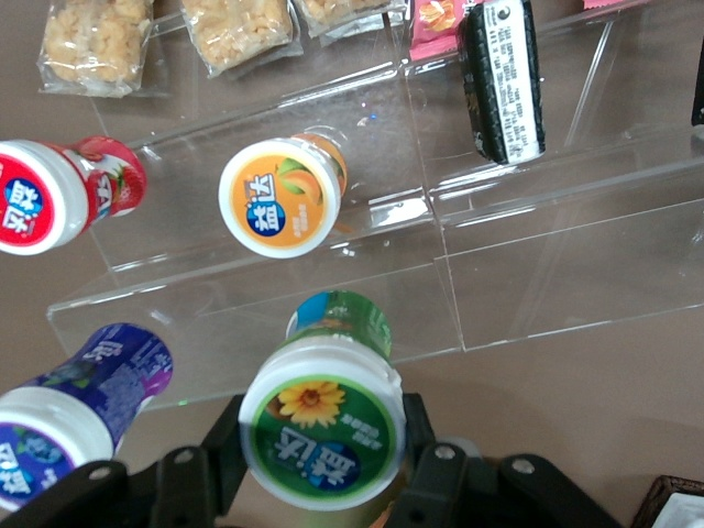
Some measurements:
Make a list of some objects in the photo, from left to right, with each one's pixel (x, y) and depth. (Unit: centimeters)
- orange white bottle: [51, 194], 19.8 cm
- purple white bottle: [67, 417], 17.2 cm
- clear wrapped snack: [90, 47], 28.2 cm
- clear wrapped snack: [227, 34], 28.1 cm
- orange white bottle: [278, 197], 19.1 cm
- pink snack package: [435, 22], 25.8 cm
- black snack package: [497, 50], 19.1 cm
- clear acrylic display stand: [612, 305], 22.4 cm

